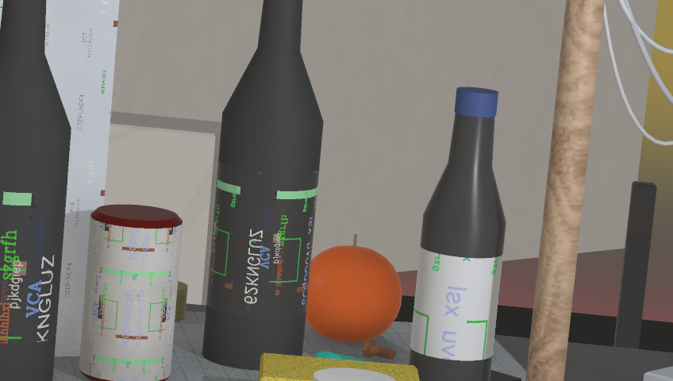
the can located at column 130, row 293 depth: 1.80 metres
the point at column 193, row 298 distance to camera: 4.19 metres
the bolt located at column 377, row 351 depth from viewpoint: 1.97 metres
direct distance the bolt located at column 377, row 351–the can located at column 130, row 293: 0.25 metres
d(the point at column 628, row 371, the bottle located at column 461, row 252): 0.27 metres
Euclidean the point at column 71, row 164–the point at column 440, row 303: 0.29 metres
range to the bottle located at column 461, row 252: 1.81 metres
the point at column 220, row 348 / the point at column 193, row 298 distance: 2.29 metres
